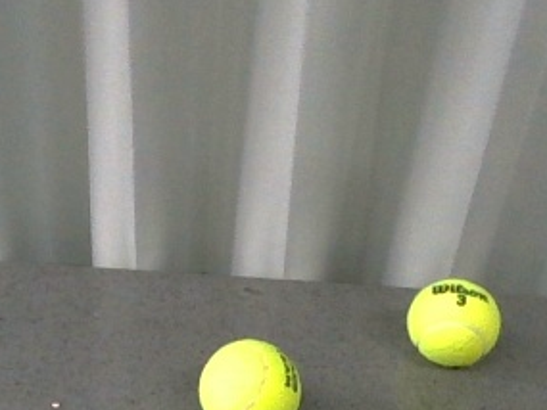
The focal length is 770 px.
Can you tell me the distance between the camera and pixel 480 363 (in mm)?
624

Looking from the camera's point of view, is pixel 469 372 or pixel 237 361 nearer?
pixel 237 361

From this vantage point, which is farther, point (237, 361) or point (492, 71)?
point (492, 71)

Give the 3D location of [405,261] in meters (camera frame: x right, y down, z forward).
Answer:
(0.122, 0.054, 0.732)

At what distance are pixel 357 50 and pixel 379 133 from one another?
0.257 ft

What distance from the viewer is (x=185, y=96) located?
0.660 metres

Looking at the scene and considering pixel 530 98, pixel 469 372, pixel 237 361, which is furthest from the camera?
pixel 530 98

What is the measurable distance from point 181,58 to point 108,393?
281 mm

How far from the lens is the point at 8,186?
0.682 meters

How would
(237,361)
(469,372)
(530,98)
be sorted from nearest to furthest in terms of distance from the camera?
1. (237,361)
2. (469,372)
3. (530,98)

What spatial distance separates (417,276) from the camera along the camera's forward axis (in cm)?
73.6

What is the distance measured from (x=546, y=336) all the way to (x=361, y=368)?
18.2cm

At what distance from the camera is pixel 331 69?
645 millimetres

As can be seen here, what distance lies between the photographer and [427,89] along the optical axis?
671 millimetres

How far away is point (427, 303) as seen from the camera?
1.983ft

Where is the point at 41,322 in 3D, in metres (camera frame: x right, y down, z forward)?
(-0.190, 0.096, 0.606)

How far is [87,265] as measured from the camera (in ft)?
2.383

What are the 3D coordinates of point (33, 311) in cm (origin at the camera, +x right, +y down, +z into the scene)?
(-20.1, 8.8, 62.1)

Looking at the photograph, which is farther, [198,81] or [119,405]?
[198,81]

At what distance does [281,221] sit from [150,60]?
181 mm

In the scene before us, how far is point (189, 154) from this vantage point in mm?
683

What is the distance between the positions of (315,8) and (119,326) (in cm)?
29.2

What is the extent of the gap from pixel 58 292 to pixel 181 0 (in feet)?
0.859
